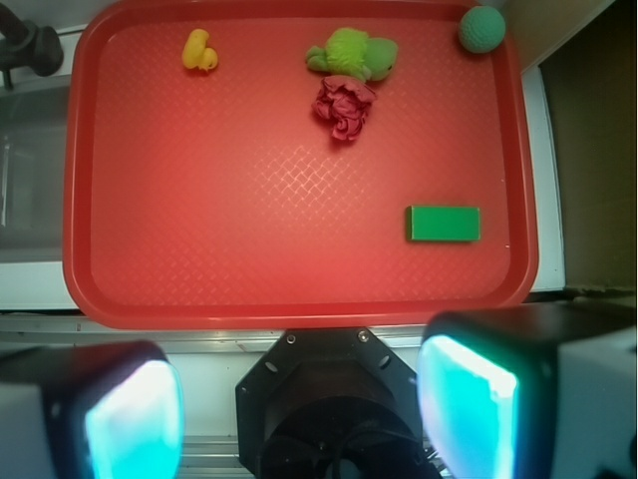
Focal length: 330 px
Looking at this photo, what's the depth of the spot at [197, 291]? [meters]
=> 0.281 meters.
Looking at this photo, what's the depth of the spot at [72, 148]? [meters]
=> 0.272 meters.
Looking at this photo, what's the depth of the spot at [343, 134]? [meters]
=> 0.273 meters.
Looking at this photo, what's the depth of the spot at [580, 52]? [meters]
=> 0.256 meters.
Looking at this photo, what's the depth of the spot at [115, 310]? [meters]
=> 0.271 meters.
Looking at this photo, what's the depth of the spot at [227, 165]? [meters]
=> 0.289 meters.
